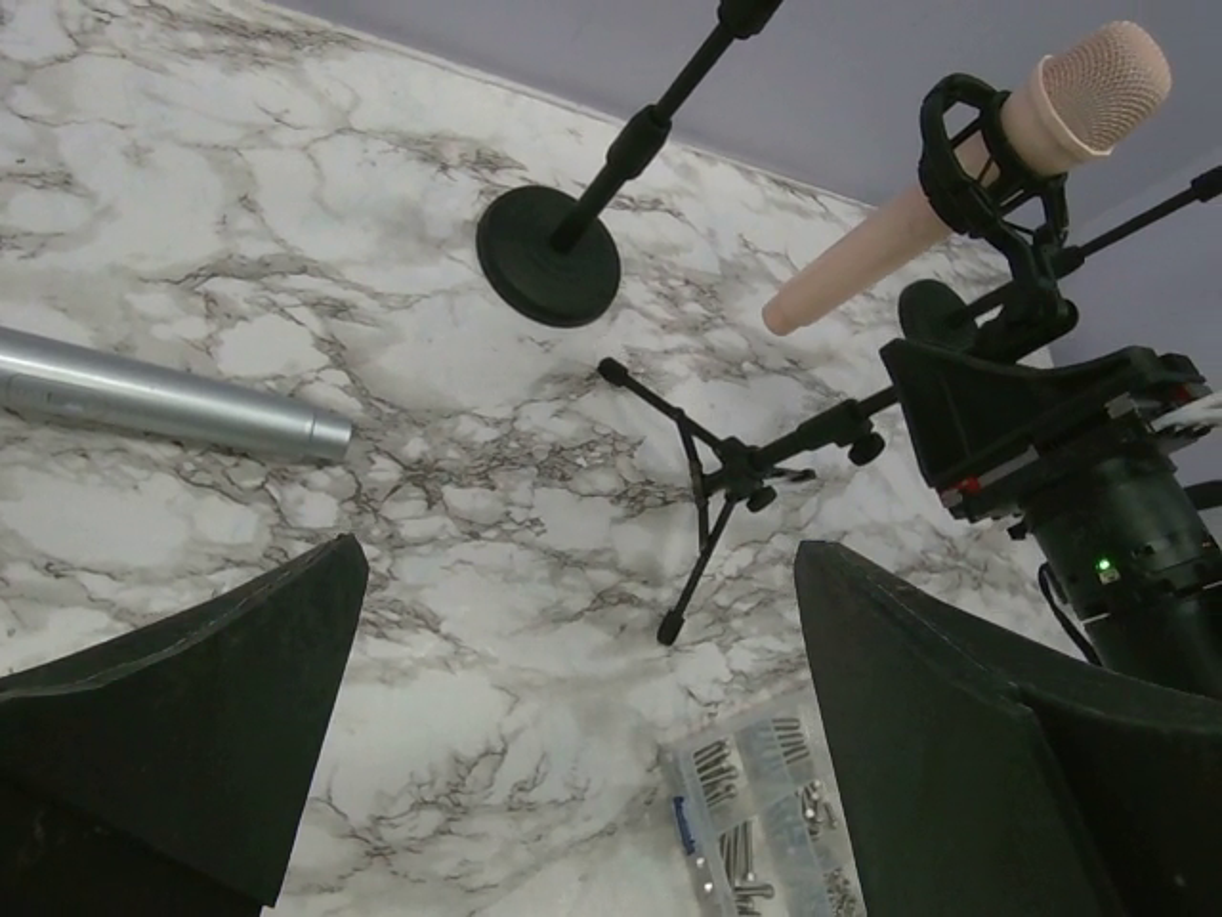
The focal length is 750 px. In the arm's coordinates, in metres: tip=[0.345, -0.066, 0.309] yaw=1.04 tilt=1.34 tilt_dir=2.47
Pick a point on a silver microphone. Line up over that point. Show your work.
Silver microphone: pixel (48, 377)
Going straight down, the gripper lands at: (324, 709)
Offset right in the image ≈ -0.146 m
Offset up in the image ≈ 0.132 m
Image right, in the arm's axes = (cos(yaw), sin(yaw)) = (cos(1.04), sin(1.04)) = (0.506, 0.862)
Image up, in the arm's axes = (-sin(yaw), cos(yaw)) = (-0.862, 0.506)
Move = offset right × image right + offset up × image up = -0.146 × (0.506, 0.862) + 0.132 × (-0.862, 0.506) = (-0.188, -0.059) m
Goal = tip + move = (0.345, -0.066) + (-0.188, -0.059) = (0.157, -0.125) m
Length of the move = √((-0.188)² + (-0.059)²) = 0.197 m
Already lined up (within 0.02 m)? 0.197 ≥ 0.02, so no
